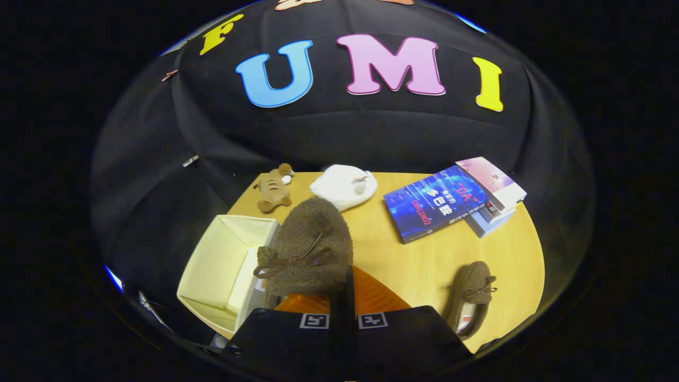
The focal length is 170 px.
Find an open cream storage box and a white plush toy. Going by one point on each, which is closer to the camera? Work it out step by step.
Open cream storage box: pixel (223, 265), depth ≈ 32.9 cm
White plush toy: pixel (345, 185), depth ≈ 46.3 cm
Comparison: 32.9 < 46.3
Closer: open cream storage box
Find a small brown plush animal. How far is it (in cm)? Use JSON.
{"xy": [273, 191], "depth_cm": 57.7}
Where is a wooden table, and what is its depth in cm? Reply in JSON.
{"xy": [414, 254], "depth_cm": 37.1}
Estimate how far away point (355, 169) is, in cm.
49.3
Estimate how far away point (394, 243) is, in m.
0.408
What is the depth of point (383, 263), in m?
0.371
